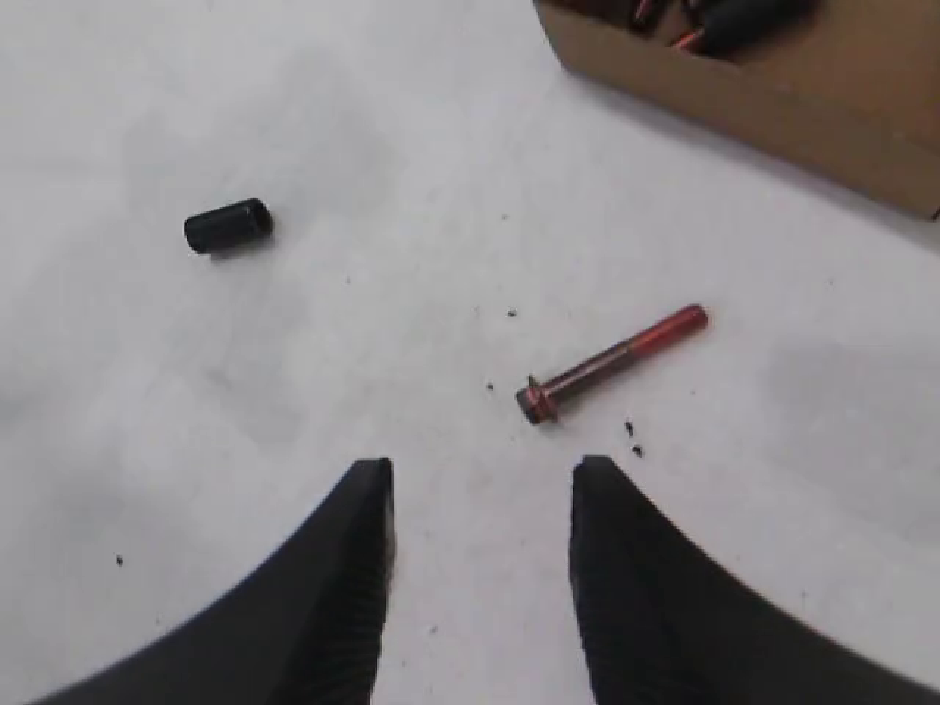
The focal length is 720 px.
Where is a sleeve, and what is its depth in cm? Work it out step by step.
Location: (229, 228)
Edge pixels: (186, 241), (270, 215)
Size in the image = sqrt((270 - 186)^2 + (241 - 215)^2) = 88 px
Physical size ≈ 3.8 cm
Depth = focal length * physical size / size in the image = 720 * 3.8 / 88 = 31.1 cm
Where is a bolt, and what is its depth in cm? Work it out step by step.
Location: (605, 363)
Edge pixels: (521, 411), (695, 304)
Size in the image = sqrt((695 - 521)^2 + (411 - 304)^2) = 204 px
Physical size ≈ 7.5 cm
Depth = focal length * physical size / size in the image = 720 * 7.5 / 204 = 26.5 cm
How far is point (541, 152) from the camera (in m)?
0.30
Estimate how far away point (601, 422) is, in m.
0.27
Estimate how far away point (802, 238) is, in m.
0.26
